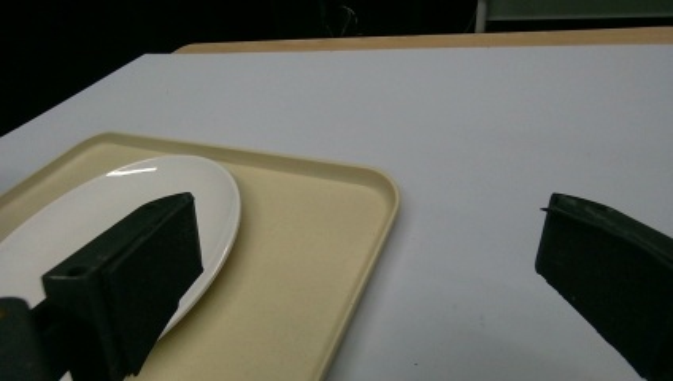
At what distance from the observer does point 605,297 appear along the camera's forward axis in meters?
0.070

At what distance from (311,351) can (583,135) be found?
0.243 m

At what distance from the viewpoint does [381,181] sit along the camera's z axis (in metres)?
0.246

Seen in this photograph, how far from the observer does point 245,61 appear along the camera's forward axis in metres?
0.503

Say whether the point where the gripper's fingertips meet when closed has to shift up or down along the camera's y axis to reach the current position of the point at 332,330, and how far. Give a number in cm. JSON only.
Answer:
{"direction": "down", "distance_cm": 6.5}

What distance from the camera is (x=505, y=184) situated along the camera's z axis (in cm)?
23.2

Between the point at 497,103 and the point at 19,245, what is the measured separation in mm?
427

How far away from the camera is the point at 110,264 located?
5.9 cm

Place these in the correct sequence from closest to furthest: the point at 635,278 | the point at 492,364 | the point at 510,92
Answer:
1. the point at 635,278
2. the point at 492,364
3. the point at 510,92

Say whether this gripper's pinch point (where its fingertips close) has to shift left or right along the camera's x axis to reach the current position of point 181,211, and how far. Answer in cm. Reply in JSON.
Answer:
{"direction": "left", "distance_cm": 4.4}

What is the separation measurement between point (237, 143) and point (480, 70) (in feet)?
0.861

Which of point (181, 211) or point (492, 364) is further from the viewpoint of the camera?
point (492, 364)

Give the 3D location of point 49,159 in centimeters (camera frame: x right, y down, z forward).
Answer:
(-32.9, -3.7, 39.4)

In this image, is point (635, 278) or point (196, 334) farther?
point (196, 334)

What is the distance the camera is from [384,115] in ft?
1.088

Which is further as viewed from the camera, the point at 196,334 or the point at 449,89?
the point at 449,89

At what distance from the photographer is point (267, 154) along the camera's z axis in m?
0.291

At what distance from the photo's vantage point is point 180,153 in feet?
1.128

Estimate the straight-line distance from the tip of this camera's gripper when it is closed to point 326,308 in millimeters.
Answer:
98

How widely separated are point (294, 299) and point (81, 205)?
0.240 meters

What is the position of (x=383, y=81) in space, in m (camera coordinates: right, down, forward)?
(0.054, -0.122, 0.381)

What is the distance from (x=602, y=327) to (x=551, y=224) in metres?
0.023

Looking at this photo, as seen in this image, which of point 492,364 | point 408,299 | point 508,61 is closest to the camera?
point 492,364

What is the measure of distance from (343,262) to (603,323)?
15.0cm

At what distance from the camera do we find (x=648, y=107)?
26.1 centimetres

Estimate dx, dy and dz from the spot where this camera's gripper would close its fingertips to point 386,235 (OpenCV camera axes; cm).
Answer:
(2.2, 1.9, 9.7)

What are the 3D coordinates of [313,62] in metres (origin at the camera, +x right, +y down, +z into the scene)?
(-0.028, -0.170, 0.455)
